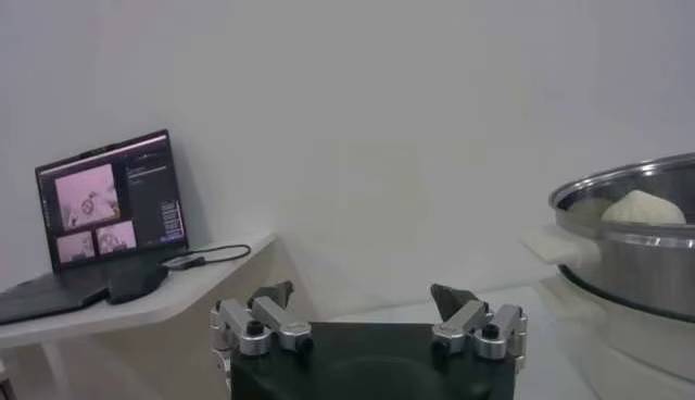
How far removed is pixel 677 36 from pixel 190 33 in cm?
88.8

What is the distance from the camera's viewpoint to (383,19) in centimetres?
66.8

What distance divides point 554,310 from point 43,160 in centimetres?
110.4

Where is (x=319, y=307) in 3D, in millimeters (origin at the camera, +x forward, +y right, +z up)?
(760, -63, -224)

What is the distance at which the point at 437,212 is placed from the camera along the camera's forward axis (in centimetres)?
69.1

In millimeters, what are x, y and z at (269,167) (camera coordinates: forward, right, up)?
(747, -166, 70)

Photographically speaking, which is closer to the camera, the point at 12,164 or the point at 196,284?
the point at 196,284

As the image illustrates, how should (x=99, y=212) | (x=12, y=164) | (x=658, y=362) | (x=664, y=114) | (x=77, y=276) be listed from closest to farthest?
(x=658, y=362), (x=664, y=114), (x=77, y=276), (x=99, y=212), (x=12, y=164)

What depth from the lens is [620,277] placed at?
301 millimetres

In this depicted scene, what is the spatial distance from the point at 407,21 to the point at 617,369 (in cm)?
60.8

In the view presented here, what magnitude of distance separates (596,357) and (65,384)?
1188 mm

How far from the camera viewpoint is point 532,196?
2.140 ft

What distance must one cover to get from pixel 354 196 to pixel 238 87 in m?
0.33

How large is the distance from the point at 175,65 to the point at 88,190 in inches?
13.87

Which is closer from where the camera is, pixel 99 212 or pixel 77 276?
pixel 77 276

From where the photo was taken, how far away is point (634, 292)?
29.4 cm

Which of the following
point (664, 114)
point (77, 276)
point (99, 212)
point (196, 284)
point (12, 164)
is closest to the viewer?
point (196, 284)

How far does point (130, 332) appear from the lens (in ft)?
2.86

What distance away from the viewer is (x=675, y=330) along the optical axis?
0.27 meters

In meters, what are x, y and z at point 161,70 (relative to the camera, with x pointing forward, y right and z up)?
(0.774, -0.411, 0.287)

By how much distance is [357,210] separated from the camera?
0.72 meters

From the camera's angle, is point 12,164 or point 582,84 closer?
point 582,84

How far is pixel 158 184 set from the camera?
2.531ft
